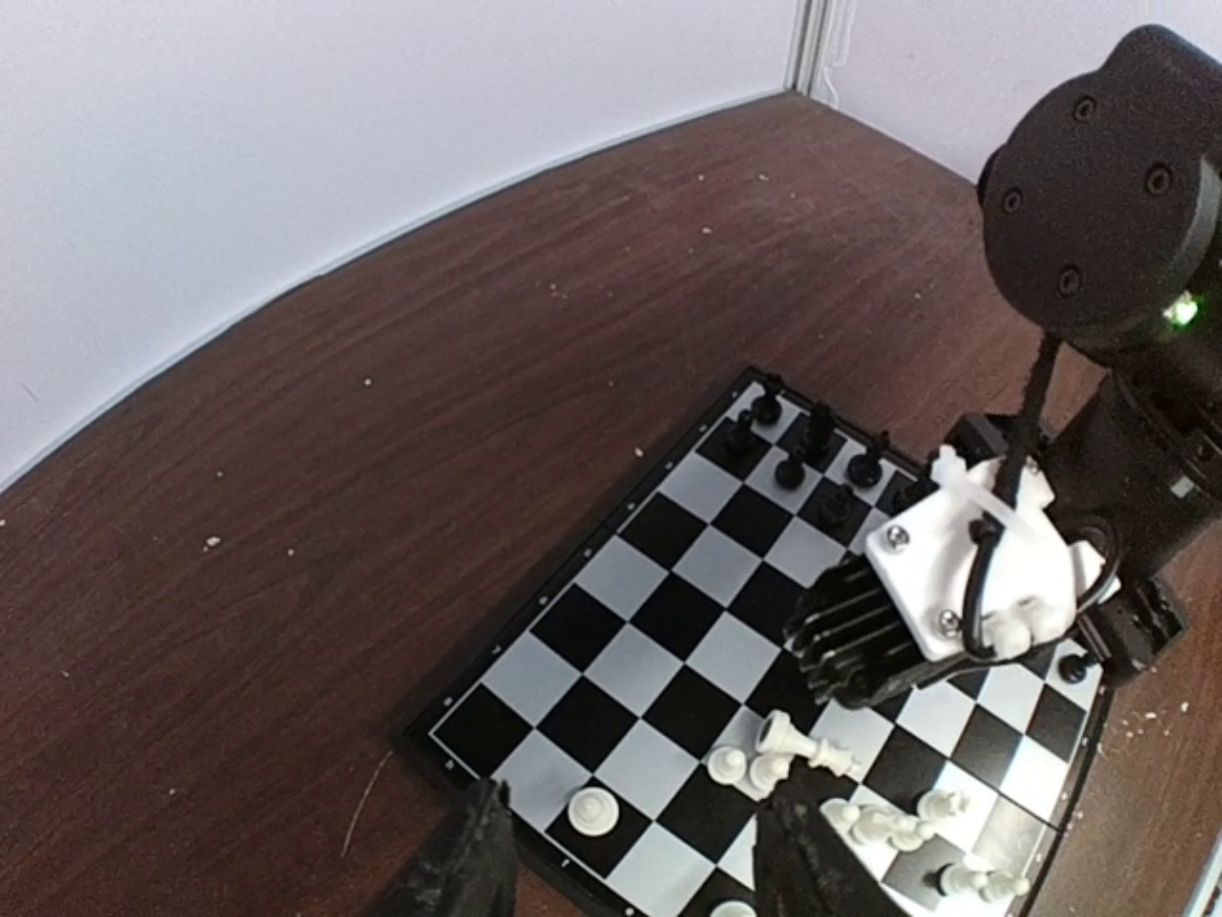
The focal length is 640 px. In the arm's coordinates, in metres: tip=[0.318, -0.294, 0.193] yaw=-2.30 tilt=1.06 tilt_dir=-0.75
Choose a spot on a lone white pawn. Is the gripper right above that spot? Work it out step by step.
Lone white pawn: at (594, 810)
Where the gripper would land: (623, 856)
Error right in the picture: about -0.012 m
Error up in the picture: about 0.018 m
Picture right, in the arm's axes = (cos(yaw), sin(yaw)) = (cos(-2.30), sin(-2.30)) = (-0.666, -0.746)
Picture up, in the arm's axes = (-sin(yaw), cos(yaw)) = (0.746, -0.666)
Move = error right * picture right + error up * picture up = -0.012 * (-0.666, -0.746) + 0.018 * (0.746, -0.666) = (0.021, -0.003) m
Goal = tip + move = (0.318, -0.294) + (0.021, -0.003) = (0.339, -0.297) m
Length of the move = sqrt(0.021^2 + (-0.003)^2) = 0.021 m
Lined up (within 0.02 m)? 0.021 >= 0.02, so no
